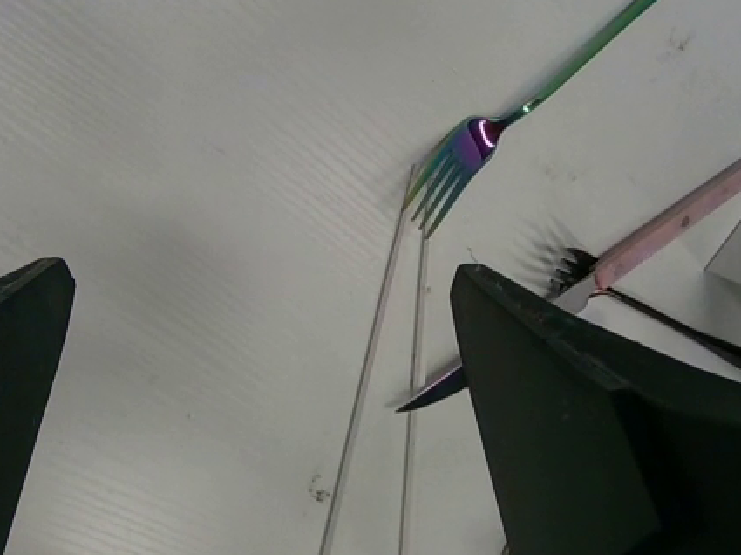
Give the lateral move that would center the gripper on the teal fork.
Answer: Right: 7.8 cm.
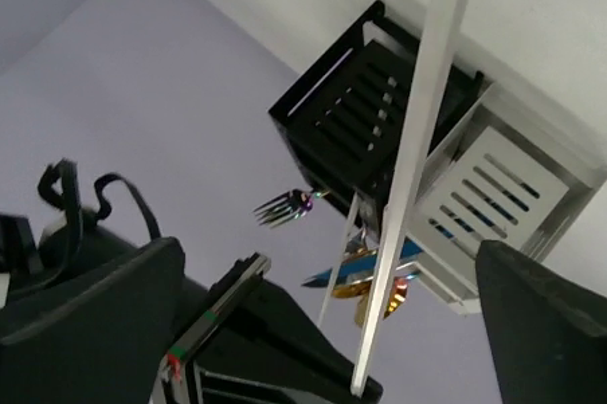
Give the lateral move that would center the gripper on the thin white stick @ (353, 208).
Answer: Right: 1.0 cm.
